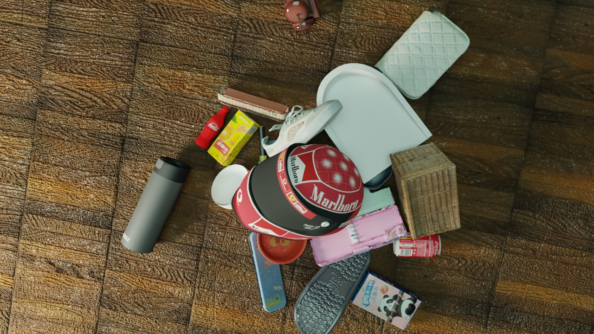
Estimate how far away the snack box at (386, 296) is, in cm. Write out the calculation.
Opposite edges: (360, 284), (414, 314)
True size across the line of sight ≈ 15.4 cm
Size in pixels = √((414 - 360)² + (314 - 284)²) = 62 px
Focal length ≈ 430 px
Distance from the camera = focal length × true size / size in pixels = 430 × 15.4 / 62 = 106.8 cm
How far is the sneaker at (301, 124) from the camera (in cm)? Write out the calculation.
Opposite edges: (268, 156), (337, 100)
True size across the line of sight ≈ 21.0 cm
Size in pixels = √((337 - 268)² + (156 - 100)²) = 89 px
Distance from the camera = focal length × true size / size in pixels = 430 × 21.0 / 89 = 101.5 cm
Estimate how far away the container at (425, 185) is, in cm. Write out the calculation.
Opposite edges: (418, 145), (438, 233)
True size across the line of sight ≈ 20.6 cm
Size in pixels = √((438 - 418)² + (233 - 145)²) = 90 px
Distance from the camera = focal length × true size / size in pixels = 430 × 20.6 / 90 = 98.4 cm
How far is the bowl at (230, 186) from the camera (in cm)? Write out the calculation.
Opposite edges: (238, 164), (219, 206)
True size across the line of sight ≈ 11.5 cm
Size in pixels = √((238 - 219)² + (206 - 164)²) = 46 px
Distance from the camera = focal length × true size / size in pixels = 430 × 11.5 / 46 = 107.5 cm
